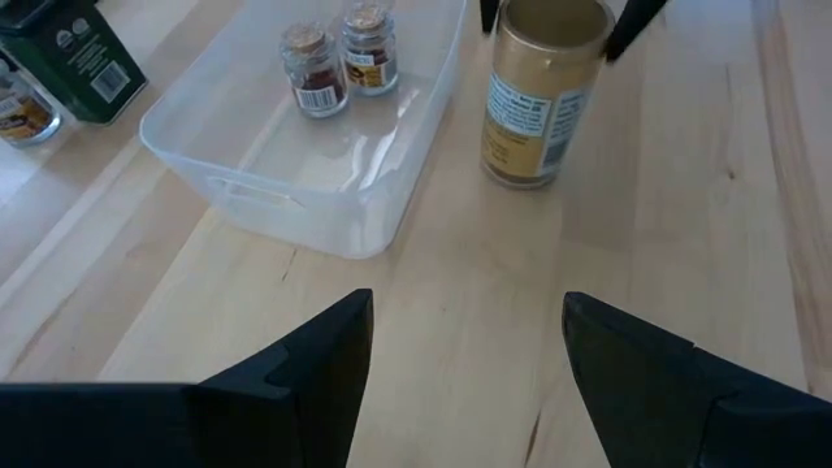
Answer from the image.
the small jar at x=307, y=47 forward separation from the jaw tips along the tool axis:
0.213 meters
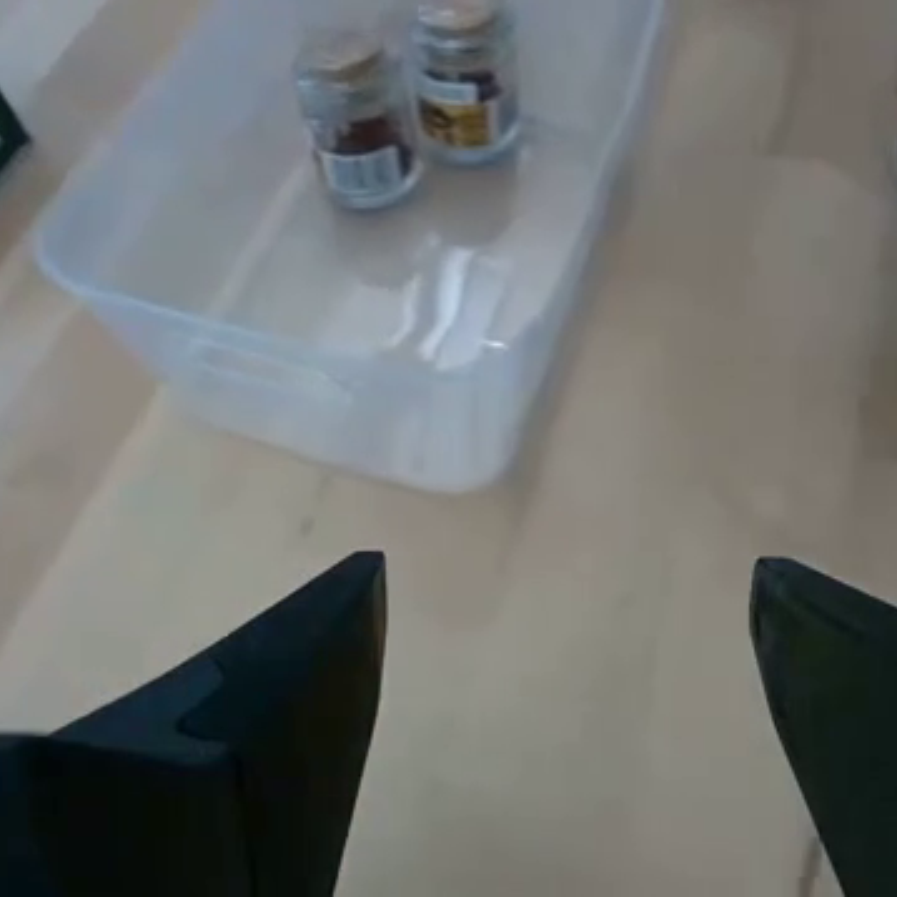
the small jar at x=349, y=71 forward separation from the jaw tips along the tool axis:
0.205 meters
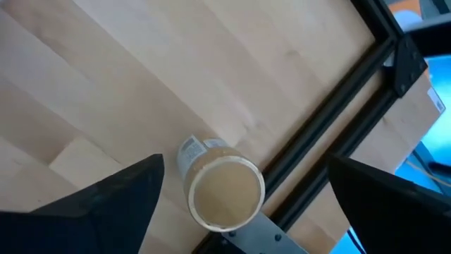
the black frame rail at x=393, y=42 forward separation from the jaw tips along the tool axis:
0.226 meters
